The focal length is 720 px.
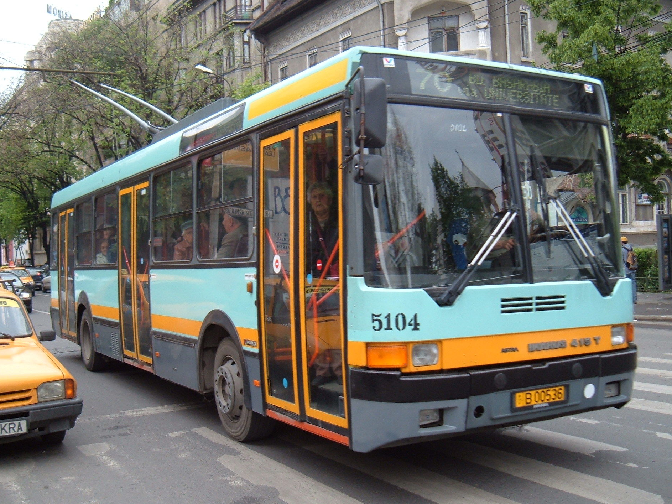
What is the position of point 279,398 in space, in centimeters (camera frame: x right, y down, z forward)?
(-45, 119, 581)

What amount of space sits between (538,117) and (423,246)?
149 cm

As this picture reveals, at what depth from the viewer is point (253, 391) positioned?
6238 mm

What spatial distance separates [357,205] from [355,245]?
0.88 feet

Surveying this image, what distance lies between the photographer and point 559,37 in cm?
2569

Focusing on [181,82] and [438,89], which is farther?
[181,82]

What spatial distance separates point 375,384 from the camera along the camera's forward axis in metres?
4.63

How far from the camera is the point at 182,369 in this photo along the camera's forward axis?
25.4 ft

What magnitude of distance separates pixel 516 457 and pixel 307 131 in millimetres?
3123

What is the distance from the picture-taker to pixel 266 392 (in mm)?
5999

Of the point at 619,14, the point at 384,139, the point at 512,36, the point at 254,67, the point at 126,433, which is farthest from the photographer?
the point at 254,67

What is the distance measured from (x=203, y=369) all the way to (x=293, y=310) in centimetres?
217

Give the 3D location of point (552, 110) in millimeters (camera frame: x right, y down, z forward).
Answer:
(1652, -1083, 5483)

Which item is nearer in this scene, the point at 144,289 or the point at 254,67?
the point at 144,289

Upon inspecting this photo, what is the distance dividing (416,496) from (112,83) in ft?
88.2

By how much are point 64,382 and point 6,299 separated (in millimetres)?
2106

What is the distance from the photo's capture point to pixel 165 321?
8.22m

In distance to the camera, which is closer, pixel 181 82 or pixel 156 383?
pixel 156 383

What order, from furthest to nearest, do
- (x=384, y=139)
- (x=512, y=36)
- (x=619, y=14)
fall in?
(x=512, y=36) > (x=619, y=14) > (x=384, y=139)

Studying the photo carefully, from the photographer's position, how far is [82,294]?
38.8ft

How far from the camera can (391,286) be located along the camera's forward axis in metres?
4.65

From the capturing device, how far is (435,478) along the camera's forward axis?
17.7ft

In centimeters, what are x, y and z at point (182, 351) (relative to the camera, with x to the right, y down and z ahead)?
(-165, 107, 772)
